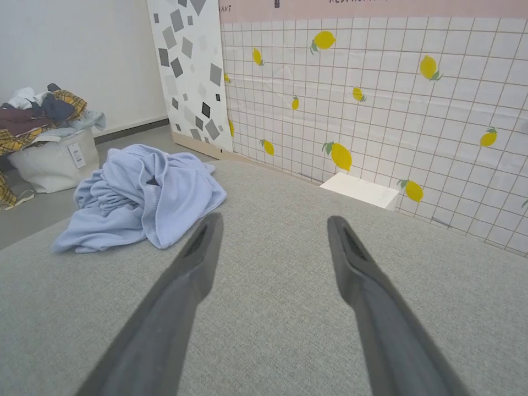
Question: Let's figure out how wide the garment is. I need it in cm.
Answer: 22.1

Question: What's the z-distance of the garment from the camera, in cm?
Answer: 31.6

